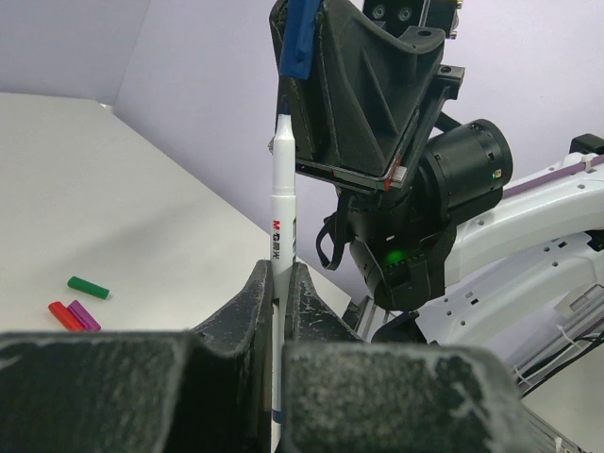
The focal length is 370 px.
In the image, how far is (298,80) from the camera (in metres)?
0.146

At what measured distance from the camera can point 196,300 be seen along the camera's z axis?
0.490m

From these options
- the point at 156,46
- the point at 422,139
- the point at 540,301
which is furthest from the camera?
the point at 156,46

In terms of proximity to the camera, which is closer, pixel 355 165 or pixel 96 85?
pixel 355 165

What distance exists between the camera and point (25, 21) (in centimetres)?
58.6

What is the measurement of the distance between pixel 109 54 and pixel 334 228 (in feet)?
2.364

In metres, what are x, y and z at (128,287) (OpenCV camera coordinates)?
(-0.208, 0.070, 0.444)

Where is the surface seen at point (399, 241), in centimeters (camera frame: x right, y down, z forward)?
(7.8, 1.0, 29.4)

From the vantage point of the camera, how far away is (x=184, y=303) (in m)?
0.473

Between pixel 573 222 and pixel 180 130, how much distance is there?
71.8 centimetres

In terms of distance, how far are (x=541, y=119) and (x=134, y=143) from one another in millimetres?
732

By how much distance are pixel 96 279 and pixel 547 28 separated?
2.353 feet

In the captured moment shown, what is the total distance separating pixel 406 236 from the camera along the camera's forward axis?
0.295m

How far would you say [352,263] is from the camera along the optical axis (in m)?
0.733

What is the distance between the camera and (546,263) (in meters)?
0.368

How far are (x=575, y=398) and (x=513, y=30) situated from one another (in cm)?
70.4

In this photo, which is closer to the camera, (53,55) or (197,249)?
(197,249)

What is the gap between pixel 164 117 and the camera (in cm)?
80.2

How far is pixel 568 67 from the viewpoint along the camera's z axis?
1.808 ft

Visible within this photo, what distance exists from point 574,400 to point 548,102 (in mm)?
588

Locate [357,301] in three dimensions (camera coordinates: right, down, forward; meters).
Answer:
(0.114, 0.146, 0.748)

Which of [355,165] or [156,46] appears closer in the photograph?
[355,165]

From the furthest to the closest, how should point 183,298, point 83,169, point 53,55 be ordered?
1. point 53,55
2. point 83,169
3. point 183,298
